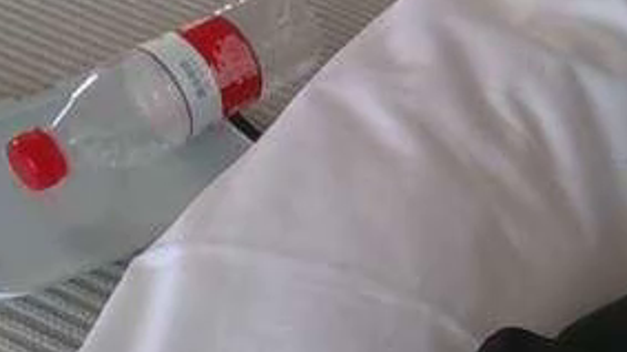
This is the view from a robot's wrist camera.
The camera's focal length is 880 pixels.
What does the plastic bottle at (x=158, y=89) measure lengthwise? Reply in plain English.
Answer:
close to 211 millimetres
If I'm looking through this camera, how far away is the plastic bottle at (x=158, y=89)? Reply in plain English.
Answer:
Approximately 500 millimetres.
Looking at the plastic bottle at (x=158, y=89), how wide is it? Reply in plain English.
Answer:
I'd say 59 millimetres.
